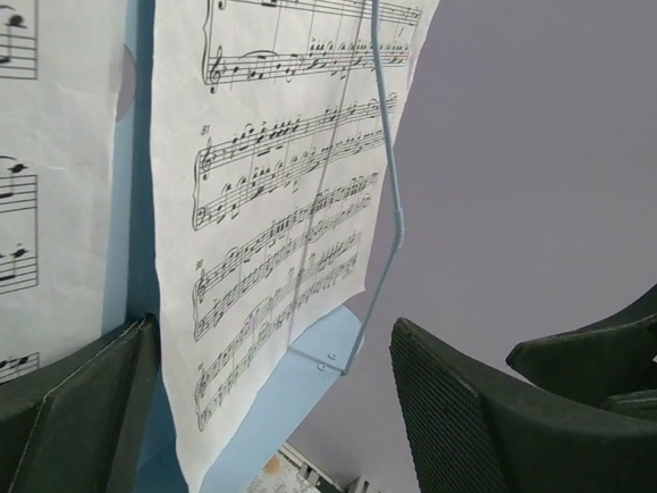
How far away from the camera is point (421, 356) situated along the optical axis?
0.12 metres

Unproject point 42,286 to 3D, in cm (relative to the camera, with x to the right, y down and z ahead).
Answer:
(-6.3, 0.9, 10.0)

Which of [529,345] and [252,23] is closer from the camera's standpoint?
[252,23]

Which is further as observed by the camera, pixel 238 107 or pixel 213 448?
pixel 213 448

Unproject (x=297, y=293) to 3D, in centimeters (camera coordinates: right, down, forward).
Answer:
(-1.7, 2.5, 25.9)

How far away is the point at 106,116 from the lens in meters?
0.10

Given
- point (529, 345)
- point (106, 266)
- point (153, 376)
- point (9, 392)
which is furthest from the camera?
point (529, 345)

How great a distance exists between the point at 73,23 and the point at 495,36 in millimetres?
544

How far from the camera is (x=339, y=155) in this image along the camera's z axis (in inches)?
9.44

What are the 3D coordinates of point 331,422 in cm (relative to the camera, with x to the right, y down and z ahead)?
(0.4, 30.0, 83.0)

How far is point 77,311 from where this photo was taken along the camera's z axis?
0.11 meters

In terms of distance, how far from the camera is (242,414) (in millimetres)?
217

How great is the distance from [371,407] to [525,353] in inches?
22.67

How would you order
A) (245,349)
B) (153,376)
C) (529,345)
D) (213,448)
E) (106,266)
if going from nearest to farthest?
(106,266), (153,376), (213,448), (245,349), (529,345)

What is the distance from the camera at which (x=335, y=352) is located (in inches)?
11.22

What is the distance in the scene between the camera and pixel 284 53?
0.16 meters

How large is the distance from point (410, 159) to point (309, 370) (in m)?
0.42

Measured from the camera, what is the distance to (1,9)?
0.243 ft

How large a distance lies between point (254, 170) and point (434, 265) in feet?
1.75

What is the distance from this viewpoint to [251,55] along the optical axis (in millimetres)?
141

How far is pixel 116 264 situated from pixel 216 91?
2.10 inches

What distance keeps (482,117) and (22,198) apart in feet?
1.84

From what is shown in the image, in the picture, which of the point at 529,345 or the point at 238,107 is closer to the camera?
the point at 238,107
